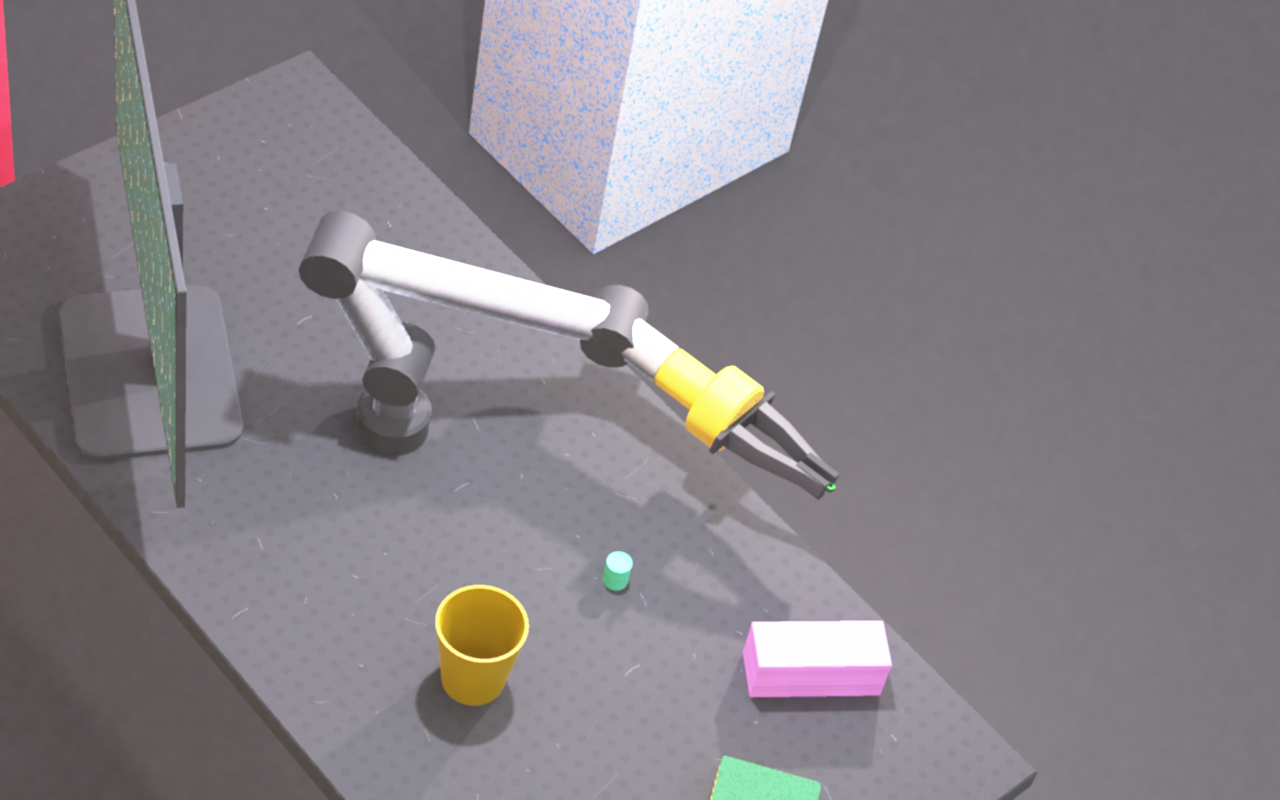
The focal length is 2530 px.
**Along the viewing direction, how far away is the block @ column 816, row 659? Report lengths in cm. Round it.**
Around 246 cm.

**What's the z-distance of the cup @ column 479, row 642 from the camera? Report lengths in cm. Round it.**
Looks like 247 cm.

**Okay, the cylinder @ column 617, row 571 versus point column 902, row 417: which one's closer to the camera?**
The cylinder @ column 617, row 571 sits closer.

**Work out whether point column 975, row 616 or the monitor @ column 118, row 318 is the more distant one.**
My answer is point column 975, row 616.

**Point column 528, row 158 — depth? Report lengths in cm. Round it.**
372 cm or so.

